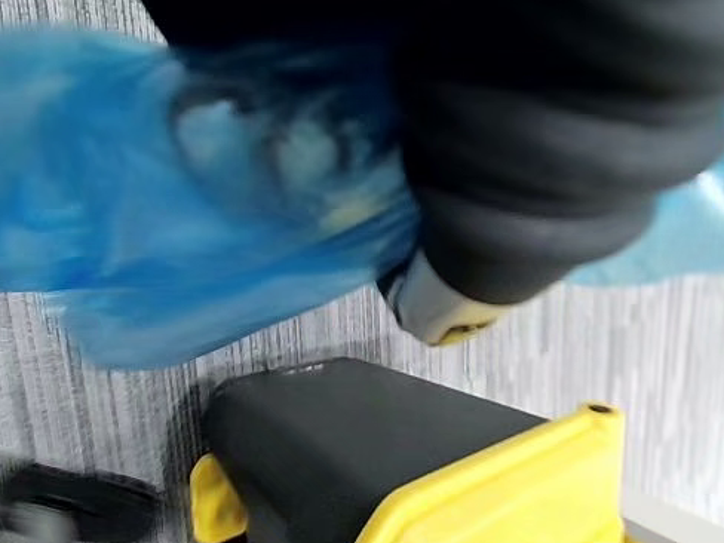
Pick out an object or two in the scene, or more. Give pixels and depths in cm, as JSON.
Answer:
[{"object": "blue bag", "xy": [150, 192], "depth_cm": 11.4}]

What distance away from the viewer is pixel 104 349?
0.420ft

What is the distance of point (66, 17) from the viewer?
48.6 centimetres

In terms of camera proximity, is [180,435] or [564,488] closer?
[564,488]

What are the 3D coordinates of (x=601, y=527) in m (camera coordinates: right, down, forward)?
(0.181, 0.193, 0.330)

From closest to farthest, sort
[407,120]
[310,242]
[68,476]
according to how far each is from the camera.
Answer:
[407,120] → [310,242] → [68,476]

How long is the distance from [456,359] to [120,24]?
27.99 inches

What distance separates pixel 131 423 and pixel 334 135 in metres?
0.581

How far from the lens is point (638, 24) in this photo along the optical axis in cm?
4.1

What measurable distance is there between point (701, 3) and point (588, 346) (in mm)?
1219

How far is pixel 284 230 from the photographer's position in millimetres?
95

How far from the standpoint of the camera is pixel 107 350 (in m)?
0.128

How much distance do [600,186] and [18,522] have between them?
0.657 metres

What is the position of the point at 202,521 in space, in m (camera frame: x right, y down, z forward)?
(-0.199, 0.313, 0.555)

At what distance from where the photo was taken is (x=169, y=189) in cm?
11.2

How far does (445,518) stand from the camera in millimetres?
246

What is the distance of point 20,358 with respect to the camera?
0.491 metres

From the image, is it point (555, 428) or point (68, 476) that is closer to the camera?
point (555, 428)
